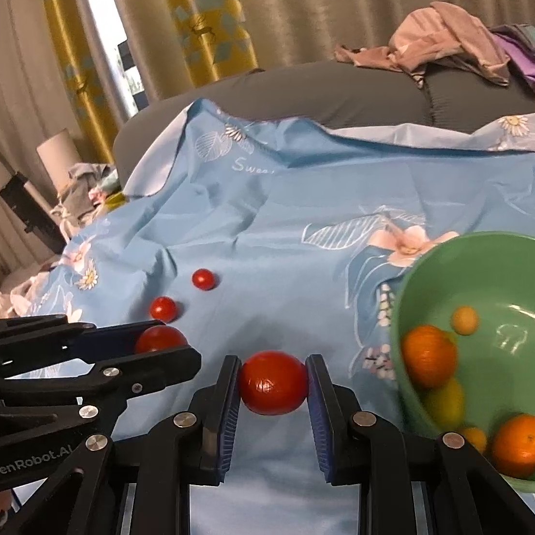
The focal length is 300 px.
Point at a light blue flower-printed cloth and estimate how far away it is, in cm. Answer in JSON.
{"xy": [335, 242], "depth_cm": 33.0}
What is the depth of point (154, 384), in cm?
11.8
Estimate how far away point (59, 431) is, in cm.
6.3
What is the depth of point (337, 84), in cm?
48.7
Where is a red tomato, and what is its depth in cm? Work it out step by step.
Position in the image: (273, 379)
Opposite edges: (273, 350), (273, 415)
Size in pixels = 415 − 350 = 65 px
True size ≈ 2.5 cm
Depth = focal length × true size / size in pixels = 300 × 2.5 / 65 = 11.5 cm
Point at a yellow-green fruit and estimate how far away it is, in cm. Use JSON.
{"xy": [445, 403], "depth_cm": 16.2}
